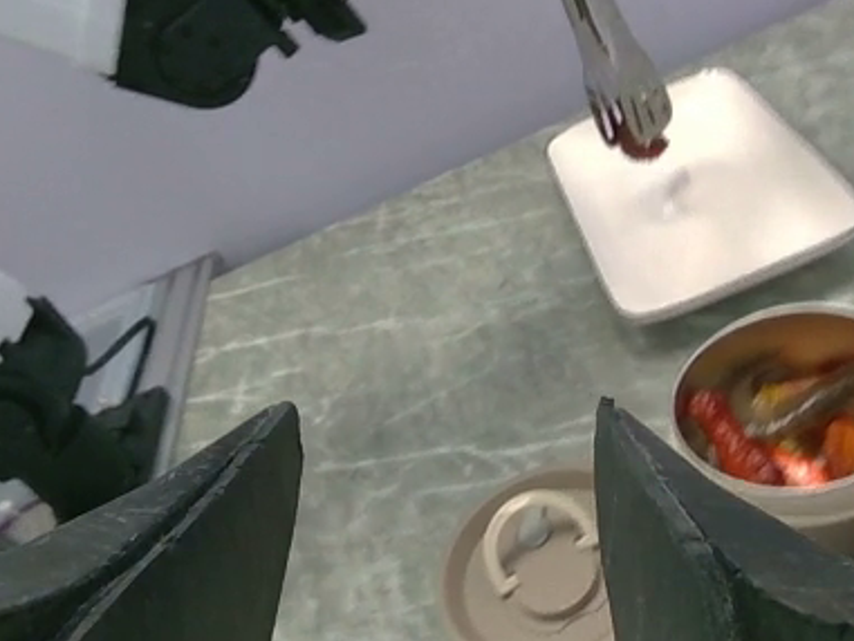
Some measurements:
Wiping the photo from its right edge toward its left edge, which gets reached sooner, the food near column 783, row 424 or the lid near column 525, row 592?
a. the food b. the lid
a
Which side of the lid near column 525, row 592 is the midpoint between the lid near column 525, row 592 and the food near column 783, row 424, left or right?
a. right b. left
a
